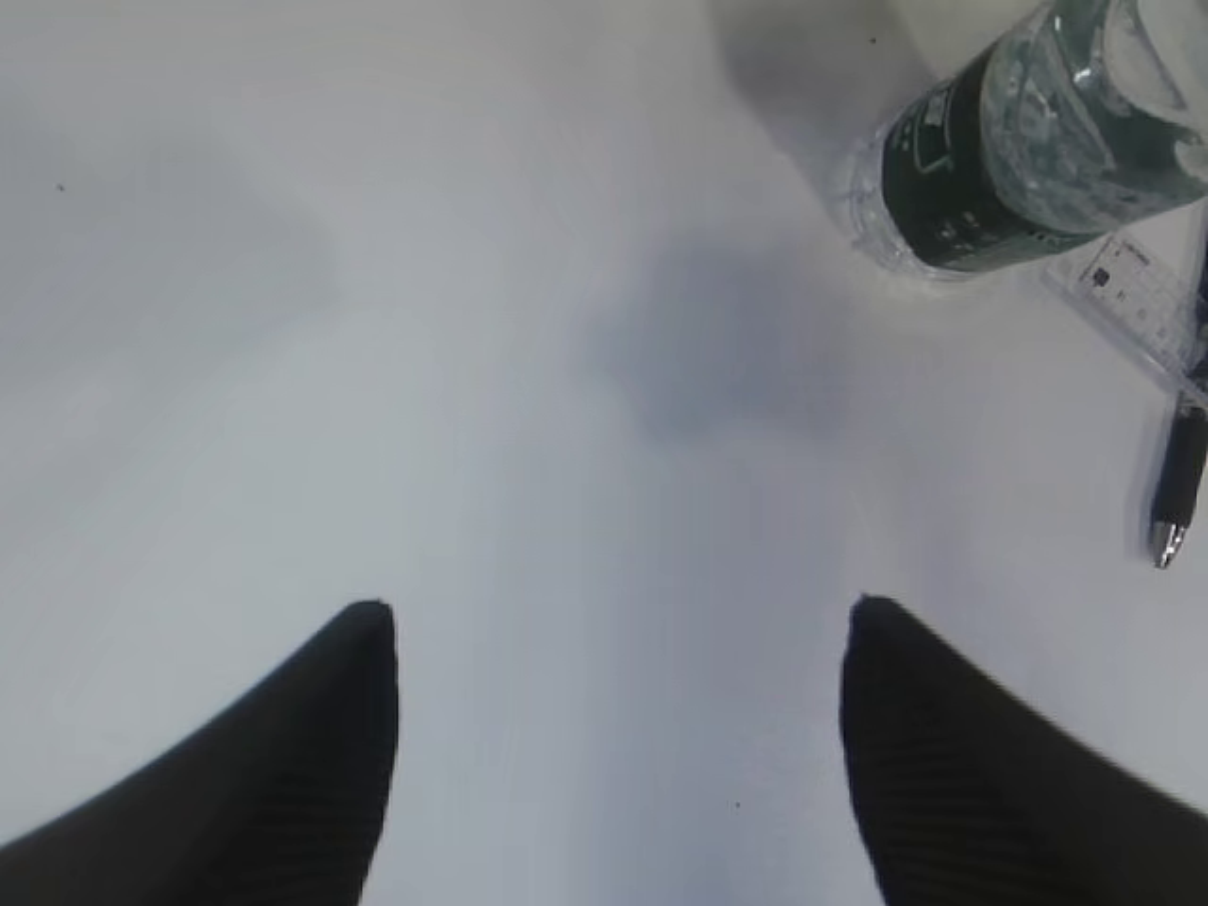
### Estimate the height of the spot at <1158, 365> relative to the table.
Approximately 0 mm

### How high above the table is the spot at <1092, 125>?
Approximately 113 mm

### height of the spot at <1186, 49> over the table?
Approximately 134 mm

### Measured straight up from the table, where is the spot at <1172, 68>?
Approximately 131 mm

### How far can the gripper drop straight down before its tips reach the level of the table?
Approximately 176 mm

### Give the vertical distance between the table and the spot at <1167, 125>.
Approximately 125 mm

